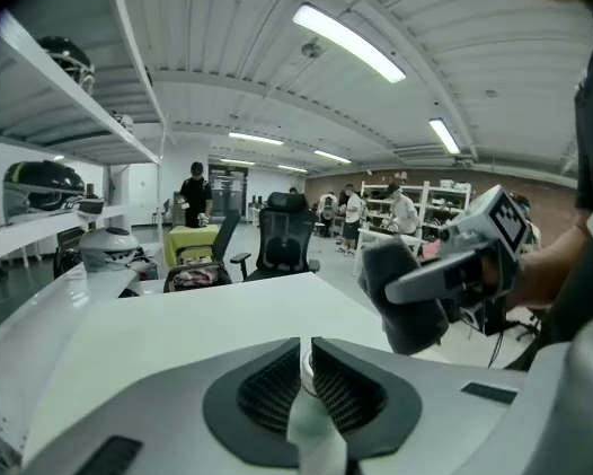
pixel (297, 98) z-depth: 2.49 m
pixel (217, 320) observed depth: 0.38 m
camera range to pixel (309, 99): 2.58 m
pixel (445, 191) distance from viewpoint: 2.92 m
